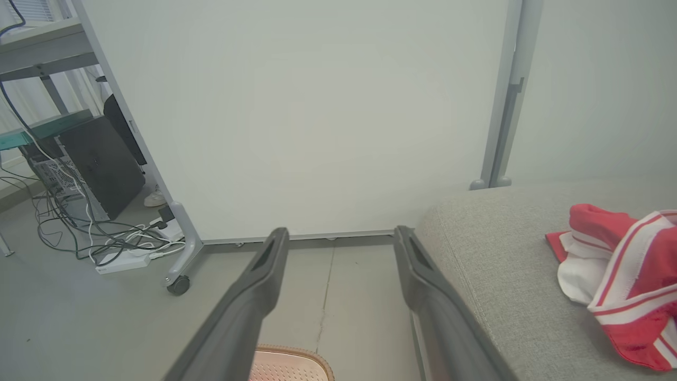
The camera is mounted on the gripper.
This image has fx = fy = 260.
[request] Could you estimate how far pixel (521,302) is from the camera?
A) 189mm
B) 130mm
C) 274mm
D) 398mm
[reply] C) 274mm
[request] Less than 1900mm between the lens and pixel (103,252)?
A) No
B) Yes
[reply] B) Yes
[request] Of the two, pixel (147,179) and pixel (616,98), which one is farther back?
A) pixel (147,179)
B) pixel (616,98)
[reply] A) pixel (147,179)
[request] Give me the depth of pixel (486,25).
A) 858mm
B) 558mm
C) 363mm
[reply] B) 558mm
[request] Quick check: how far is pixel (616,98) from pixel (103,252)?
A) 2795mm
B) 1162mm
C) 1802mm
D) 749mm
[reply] C) 1802mm
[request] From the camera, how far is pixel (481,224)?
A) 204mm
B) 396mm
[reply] B) 396mm
